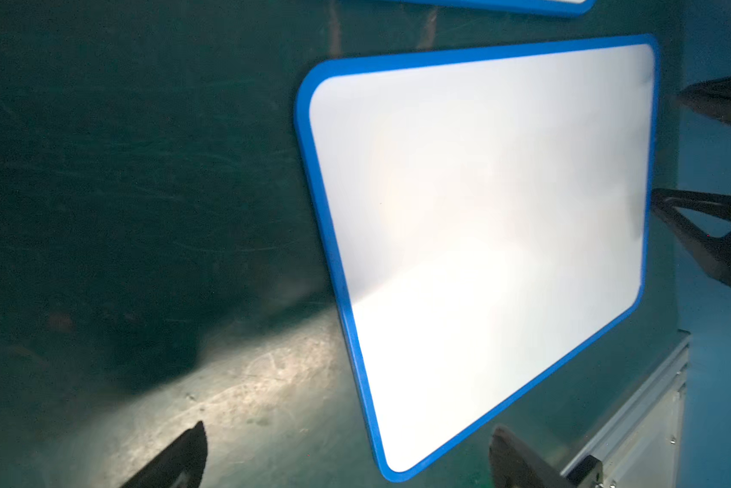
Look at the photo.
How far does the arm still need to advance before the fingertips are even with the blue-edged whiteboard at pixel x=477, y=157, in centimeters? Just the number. 11
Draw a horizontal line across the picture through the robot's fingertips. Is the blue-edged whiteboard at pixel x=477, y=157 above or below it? Above.
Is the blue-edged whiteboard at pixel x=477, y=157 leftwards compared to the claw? No.
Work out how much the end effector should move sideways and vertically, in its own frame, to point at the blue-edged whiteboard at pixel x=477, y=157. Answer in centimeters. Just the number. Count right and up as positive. 8, 6
